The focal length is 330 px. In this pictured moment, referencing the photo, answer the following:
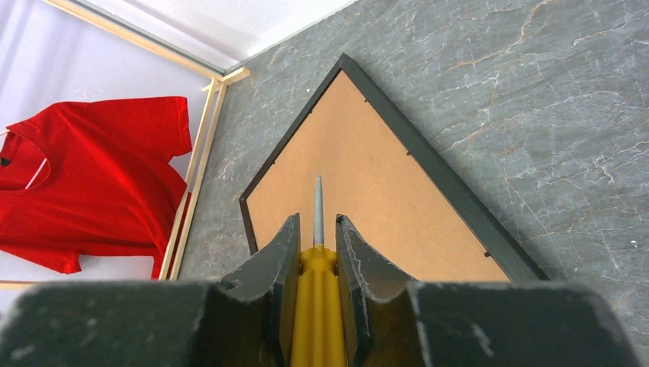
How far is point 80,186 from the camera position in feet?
2.37

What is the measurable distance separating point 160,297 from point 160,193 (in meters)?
0.86

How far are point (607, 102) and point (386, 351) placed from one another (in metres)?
0.33

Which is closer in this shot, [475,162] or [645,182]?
[645,182]

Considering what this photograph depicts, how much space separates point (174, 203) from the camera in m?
0.85

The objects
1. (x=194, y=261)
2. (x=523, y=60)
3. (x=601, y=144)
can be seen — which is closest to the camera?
(x=601, y=144)

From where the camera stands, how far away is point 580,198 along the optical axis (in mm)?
263

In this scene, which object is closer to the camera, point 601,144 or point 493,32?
point 601,144

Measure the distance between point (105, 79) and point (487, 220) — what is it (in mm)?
953

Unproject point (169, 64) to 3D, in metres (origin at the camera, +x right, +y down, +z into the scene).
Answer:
(-0.439, -0.344, 0.941)

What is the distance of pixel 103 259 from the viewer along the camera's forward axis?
2.846ft

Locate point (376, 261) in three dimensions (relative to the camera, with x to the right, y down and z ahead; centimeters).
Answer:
(1.5, 2.1, 9.1)

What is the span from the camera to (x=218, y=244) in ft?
2.40

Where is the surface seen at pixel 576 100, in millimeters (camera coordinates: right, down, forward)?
(219, -73, 282)

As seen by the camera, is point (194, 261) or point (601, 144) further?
point (194, 261)

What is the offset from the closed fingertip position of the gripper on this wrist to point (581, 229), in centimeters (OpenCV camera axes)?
(20.5, 1.9, 10.8)

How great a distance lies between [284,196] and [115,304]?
0.52 metres

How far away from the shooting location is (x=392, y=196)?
0.38 m

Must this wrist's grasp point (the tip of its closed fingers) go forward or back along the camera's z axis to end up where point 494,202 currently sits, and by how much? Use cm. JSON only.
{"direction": "forward", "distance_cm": 16.3}

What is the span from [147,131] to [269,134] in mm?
275

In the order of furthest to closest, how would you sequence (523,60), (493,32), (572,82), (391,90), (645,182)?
(391,90)
(493,32)
(523,60)
(572,82)
(645,182)

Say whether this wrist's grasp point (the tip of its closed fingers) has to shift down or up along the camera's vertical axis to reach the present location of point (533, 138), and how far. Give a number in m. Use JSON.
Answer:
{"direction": "up", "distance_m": 0.060}

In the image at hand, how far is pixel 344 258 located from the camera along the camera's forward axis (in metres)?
0.09

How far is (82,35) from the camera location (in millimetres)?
815

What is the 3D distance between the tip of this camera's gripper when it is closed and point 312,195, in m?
0.34

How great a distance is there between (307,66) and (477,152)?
0.40 metres

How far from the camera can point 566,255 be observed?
0.854 ft
